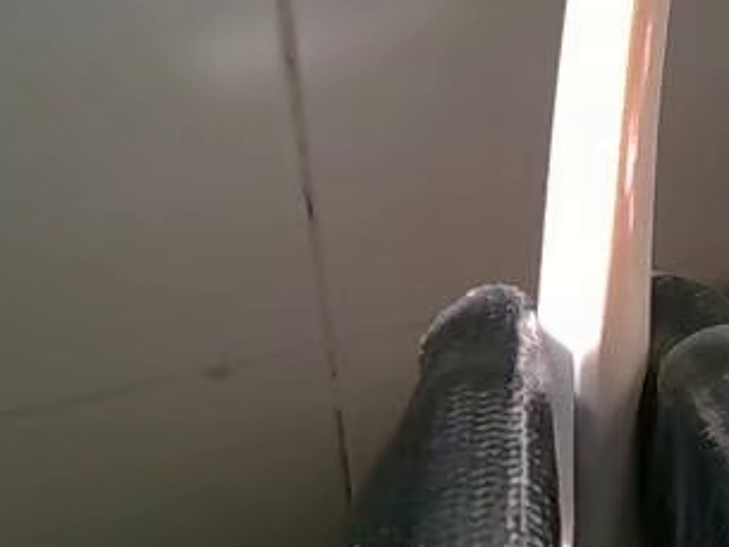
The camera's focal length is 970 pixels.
**Which is further into the scene, pixel column 486, row 433 or pixel column 17, row 481?**
Pixel column 17, row 481.

**Can you tell how far pixel column 701, row 538 is from the camera?**
63mm.

**Which is further off, pixel column 613, row 209 or pixel column 240, row 235?**
Pixel column 240, row 235.

**If I drew a straight line from pixel column 486, row 433 to pixel column 701, row 538, how long would it be?**
16mm.

**Quick one: depth of pixel column 620, row 275?**
80mm.

**depth of pixel column 723, row 457**
63mm.

